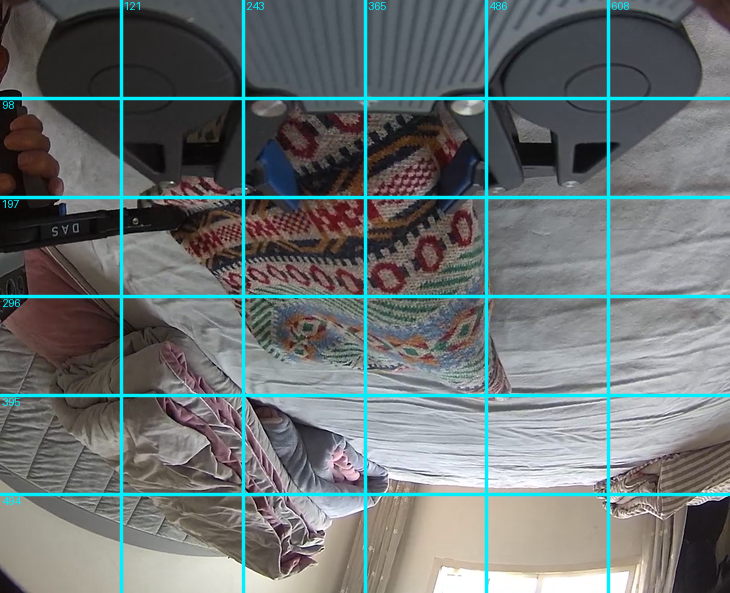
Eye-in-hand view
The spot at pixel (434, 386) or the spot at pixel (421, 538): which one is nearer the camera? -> spot at pixel (434, 386)
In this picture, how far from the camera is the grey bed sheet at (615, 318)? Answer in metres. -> 0.25
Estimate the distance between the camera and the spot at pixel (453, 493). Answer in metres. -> 1.90
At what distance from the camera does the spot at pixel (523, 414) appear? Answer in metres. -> 0.44
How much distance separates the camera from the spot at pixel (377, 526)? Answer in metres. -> 1.83
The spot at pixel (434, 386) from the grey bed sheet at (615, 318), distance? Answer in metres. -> 0.25
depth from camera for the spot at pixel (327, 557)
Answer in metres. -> 1.65
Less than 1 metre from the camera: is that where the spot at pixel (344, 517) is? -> Nope.
